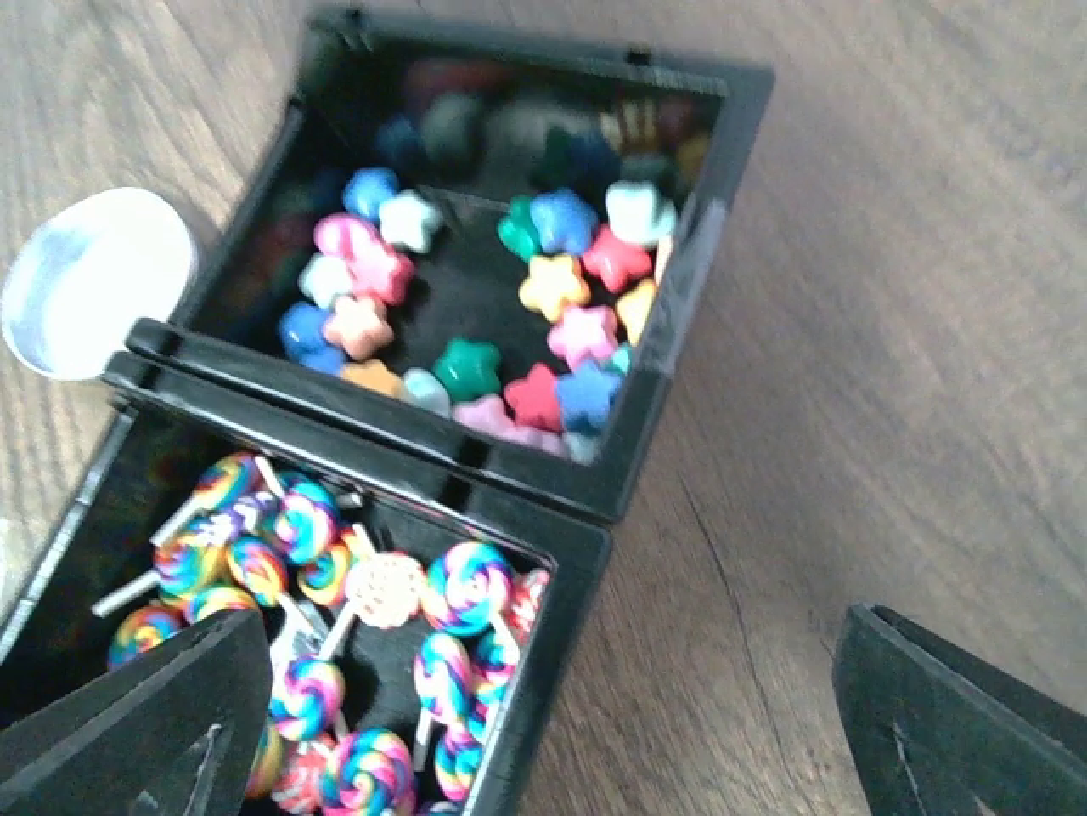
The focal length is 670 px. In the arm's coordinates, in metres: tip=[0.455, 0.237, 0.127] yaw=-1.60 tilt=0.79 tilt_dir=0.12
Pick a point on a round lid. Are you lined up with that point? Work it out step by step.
Round lid: at (111, 262)
Spot straight below the gripper: (577, 647)
Offset right in the image ≈ -0.213 m
Offset up in the image ≈ 0.156 m
Image right, in the arm's axes = (cos(yaw), sin(yaw)) = (cos(-1.60), sin(-1.60)) = (-0.029, -1.000)
Image up, in the arm's axes = (-sin(yaw), cos(yaw)) = (1.000, -0.029)
Move = offset right · image right + offset up · image up = -0.213 · (-0.029, -1.000) + 0.156 · (1.000, -0.029) = (0.162, 0.208) m
Target = tip + move = (0.455, 0.237) + (0.162, 0.208) = (0.617, 0.445) m
Distance to move = √(0.162² + 0.208²) = 0.264 m
Lined up (within 0.02 m)? 0.264 ≥ 0.02, so no
